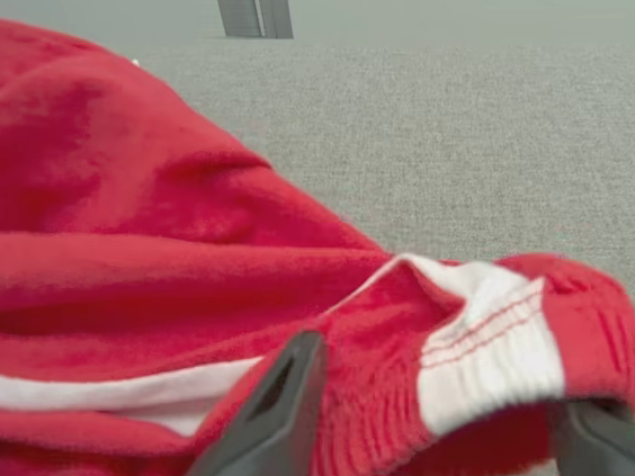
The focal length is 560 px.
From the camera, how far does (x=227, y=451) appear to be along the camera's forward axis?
0.256 ft

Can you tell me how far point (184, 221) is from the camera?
13.3cm

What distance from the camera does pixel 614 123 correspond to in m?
0.238

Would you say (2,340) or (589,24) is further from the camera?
(589,24)

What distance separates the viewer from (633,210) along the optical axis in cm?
18.9

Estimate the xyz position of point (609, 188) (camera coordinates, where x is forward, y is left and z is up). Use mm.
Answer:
(200, -111, 20)

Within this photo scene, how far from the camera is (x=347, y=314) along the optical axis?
0.114 m

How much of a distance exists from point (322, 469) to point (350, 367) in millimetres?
20

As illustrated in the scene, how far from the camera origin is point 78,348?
0.124m

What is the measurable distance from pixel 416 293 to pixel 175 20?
2.095 feet

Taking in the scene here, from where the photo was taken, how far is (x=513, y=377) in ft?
0.262

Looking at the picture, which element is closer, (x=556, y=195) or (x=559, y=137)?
(x=556, y=195)

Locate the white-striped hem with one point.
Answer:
(491, 349)

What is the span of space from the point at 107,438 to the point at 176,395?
0.015m

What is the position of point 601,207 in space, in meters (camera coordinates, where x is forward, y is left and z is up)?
(0.192, -0.104, 0.012)

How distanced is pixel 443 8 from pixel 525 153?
0.440m

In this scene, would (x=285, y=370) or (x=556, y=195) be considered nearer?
(x=285, y=370)

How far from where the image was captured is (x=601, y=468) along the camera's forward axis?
0.224 feet
